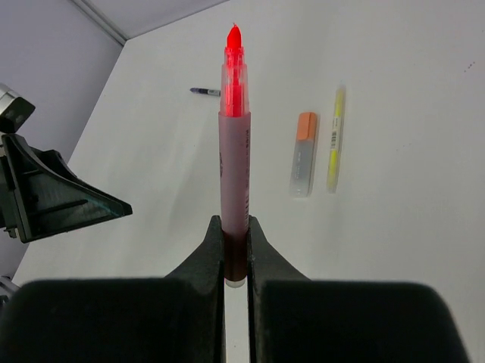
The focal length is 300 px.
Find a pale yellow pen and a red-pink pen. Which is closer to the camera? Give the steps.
Pale yellow pen: at (334, 162), depth: about 35.3 cm
Red-pink pen: at (235, 115), depth: about 9.5 cm
Compare the depths: 9.5 < 35.3
Closer: red-pink pen
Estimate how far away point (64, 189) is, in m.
0.279
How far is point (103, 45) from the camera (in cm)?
87.3
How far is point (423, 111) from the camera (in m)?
0.323
